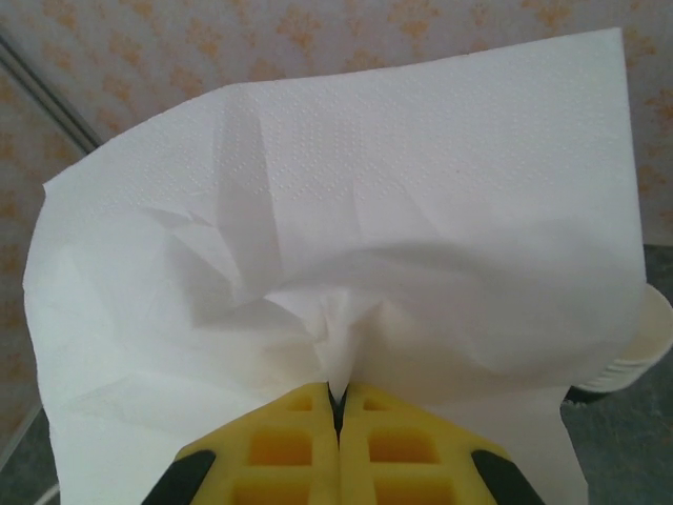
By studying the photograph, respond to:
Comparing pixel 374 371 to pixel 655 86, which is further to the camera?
pixel 655 86

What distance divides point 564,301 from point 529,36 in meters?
0.442

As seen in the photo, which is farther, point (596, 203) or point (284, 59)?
point (284, 59)

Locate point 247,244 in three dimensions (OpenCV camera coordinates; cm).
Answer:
(-2.6, -0.1, 11.4)

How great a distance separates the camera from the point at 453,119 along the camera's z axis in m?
0.109

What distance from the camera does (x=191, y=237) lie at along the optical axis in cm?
11.5

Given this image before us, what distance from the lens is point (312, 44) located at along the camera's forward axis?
520 millimetres

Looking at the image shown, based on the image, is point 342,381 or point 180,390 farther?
point 180,390

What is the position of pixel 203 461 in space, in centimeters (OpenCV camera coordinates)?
(-2.0, 3.2, 6.1)

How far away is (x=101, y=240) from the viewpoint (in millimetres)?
122

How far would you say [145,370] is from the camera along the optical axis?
119 mm

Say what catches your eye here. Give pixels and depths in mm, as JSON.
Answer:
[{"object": "white napkin", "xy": [347, 230], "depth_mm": 110}]

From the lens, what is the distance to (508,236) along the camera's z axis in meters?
0.106

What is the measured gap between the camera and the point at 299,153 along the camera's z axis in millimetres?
113

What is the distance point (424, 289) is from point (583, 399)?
0.461 metres

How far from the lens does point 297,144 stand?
0.114m

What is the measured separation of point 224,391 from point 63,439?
0.192 ft

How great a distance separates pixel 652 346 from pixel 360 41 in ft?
1.450
